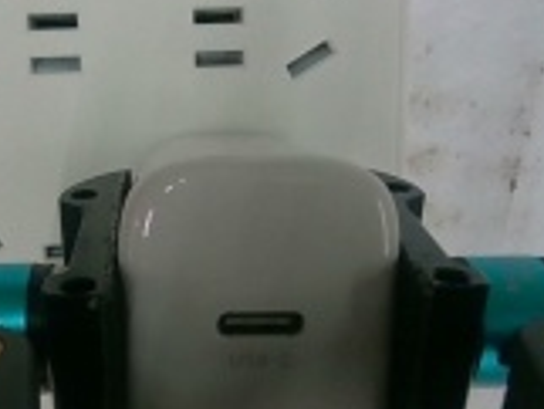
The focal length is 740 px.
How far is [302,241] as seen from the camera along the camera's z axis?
0.089m

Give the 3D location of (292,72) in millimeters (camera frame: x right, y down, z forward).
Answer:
(3, -20, 117)

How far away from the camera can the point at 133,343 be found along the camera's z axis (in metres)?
0.089

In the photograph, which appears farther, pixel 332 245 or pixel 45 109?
pixel 45 109

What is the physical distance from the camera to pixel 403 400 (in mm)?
91

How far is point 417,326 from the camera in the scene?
8.7cm

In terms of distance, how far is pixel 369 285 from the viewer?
0.300 ft

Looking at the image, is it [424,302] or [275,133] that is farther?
[275,133]

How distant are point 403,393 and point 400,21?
0.193 feet

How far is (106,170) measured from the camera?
0.374 feet

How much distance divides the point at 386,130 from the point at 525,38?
50 millimetres

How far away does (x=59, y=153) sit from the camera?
112 millimetres

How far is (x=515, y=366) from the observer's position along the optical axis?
82mm

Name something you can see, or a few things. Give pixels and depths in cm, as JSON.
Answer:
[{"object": "power strip", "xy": [116, 21], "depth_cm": 11.1}, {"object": "white USB charger", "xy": [255, 376], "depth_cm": 9.1}]

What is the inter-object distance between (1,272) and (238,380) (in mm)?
33

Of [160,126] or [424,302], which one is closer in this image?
[424,302]

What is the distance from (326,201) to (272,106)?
0.032 meters

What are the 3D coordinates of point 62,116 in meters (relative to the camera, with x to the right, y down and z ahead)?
(-0.032, -0.014, 0.111)
